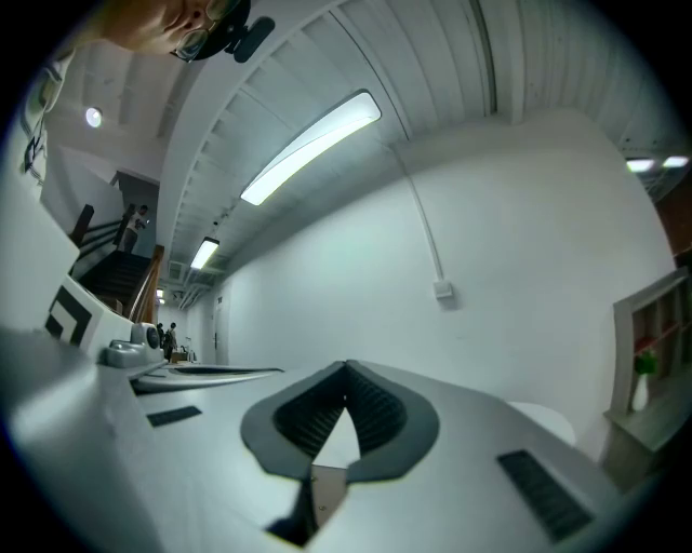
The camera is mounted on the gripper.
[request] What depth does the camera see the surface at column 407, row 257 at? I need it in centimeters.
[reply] Its depth is about 117.3 centimeters.
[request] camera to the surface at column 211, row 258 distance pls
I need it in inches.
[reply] Roughly 107.6 inches.
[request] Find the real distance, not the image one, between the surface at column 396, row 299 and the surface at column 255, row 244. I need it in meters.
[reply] 2.555 meters
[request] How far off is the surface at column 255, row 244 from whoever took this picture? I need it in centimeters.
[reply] 261.8 centimeters from the camera.
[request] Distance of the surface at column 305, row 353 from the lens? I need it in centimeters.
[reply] I'd say 152.8 centimeters.
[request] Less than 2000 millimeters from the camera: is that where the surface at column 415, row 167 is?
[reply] yes
